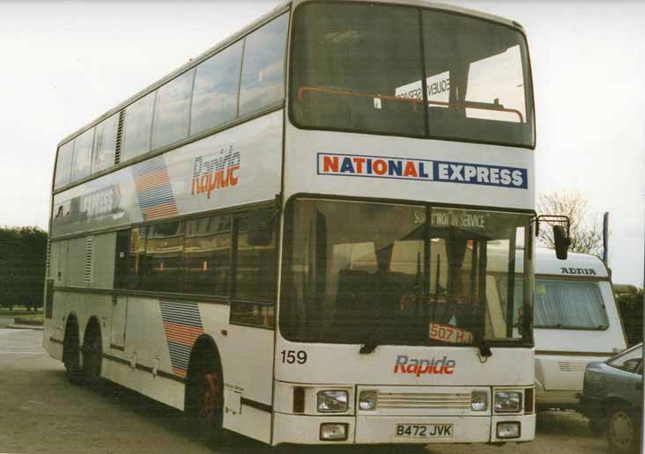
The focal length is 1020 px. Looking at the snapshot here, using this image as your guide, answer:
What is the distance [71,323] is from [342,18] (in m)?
9.47

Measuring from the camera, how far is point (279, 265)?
8.54m

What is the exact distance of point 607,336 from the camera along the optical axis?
45.6 feet

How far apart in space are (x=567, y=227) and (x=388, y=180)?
190 centimetres

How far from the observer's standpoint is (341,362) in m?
8.45

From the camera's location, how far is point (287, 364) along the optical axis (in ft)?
27.8

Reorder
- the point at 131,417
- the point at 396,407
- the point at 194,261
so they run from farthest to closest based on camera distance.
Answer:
the point at 131,417
the point at 194,261
the point at 396,407

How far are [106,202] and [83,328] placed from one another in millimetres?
2178

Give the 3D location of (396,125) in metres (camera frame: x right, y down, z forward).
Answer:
(0.64, -0.89, 8.94)

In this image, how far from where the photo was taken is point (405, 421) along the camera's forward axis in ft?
28.1

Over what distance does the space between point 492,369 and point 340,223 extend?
6.12ft

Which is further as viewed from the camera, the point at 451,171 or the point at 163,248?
the point at 163,248

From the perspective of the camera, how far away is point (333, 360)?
8422mm

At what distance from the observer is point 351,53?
8.87 meters

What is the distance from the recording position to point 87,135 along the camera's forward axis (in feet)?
55.0

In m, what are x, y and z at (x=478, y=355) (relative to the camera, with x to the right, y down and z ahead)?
(1.35, 1.11, 8.84)

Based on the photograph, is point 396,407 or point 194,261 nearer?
point 396,407

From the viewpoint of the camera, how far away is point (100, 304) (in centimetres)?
1481

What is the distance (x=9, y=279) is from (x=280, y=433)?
39.0 meters

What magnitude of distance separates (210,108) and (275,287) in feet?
10.1

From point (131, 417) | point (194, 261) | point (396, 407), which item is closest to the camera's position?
point (396, 407)

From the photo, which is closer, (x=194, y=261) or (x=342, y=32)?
(x=342, y=32)

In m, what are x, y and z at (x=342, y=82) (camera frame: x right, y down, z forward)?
(0.17, -1.25, 8.79)
